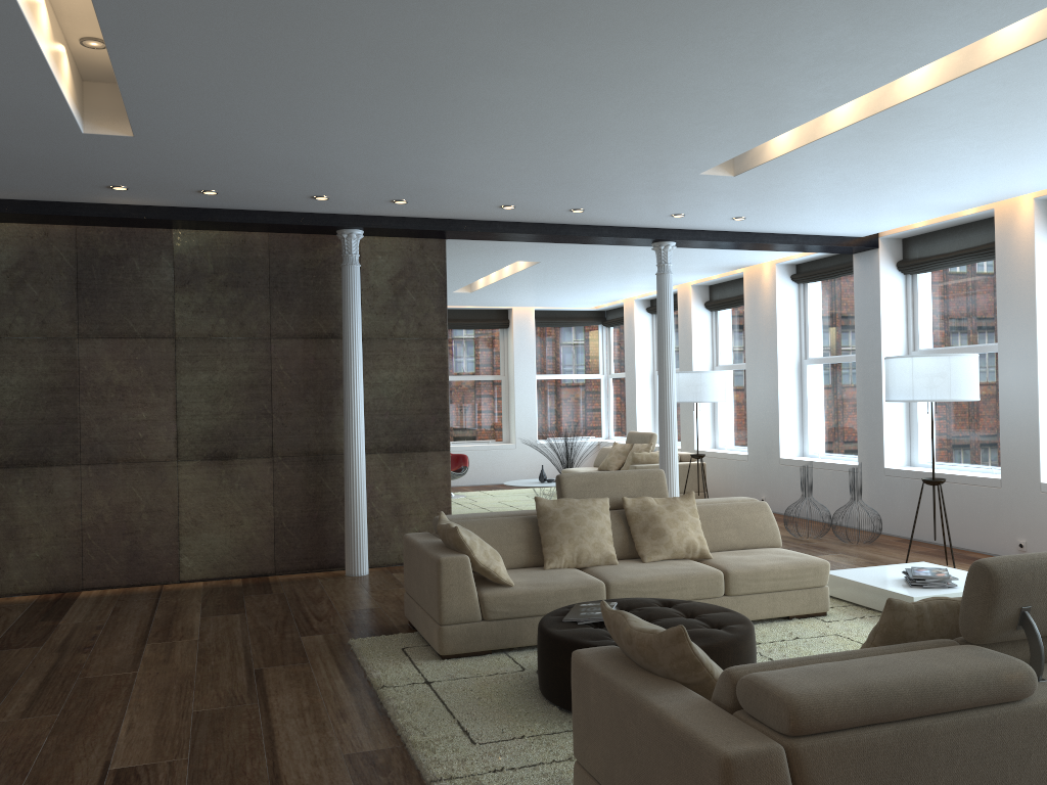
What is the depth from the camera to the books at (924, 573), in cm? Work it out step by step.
Edges: (904, 572), (948, 572)
Real size across the line of sight ≈ 28.8 cm
Size in the image = 948 - 904 = 44 px
Focal length ≈ 910 px
Distance = focal length × real size / size in the image = 910 × 28.8 / 44 = 595.6 cm
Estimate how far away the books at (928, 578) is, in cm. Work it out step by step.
Edges: (904, 573), (953, 578)
Real size across the line of sight ≈ 32.3 cm
Size in the image = √((953 - 904)² + (578 - 573)²) = 49 px
Distance = focal length × real size / size in the image = 910 × 32.3 / 49 = 599.9 cm
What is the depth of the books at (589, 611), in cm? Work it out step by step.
Edges: (562, 621), (616, 602)
Real size across the line of sight ≈ 28.8 cm
Size in the image = √((616 - 562)² + (621 - 602)²) = 57 px
Distance = focal length × real size / size in the image = 910 × 28.8 / 57 = 459.8 cm
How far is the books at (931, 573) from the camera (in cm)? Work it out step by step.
Edges: (908, 572), (949, 572)
Real size across the line of sight ≈ 26.4 cm
Size in the image = 949 - 908 = 41 px
Distance = focal length × real size / size in the image = 910 × 26.4 / 41 = 586.0 cm
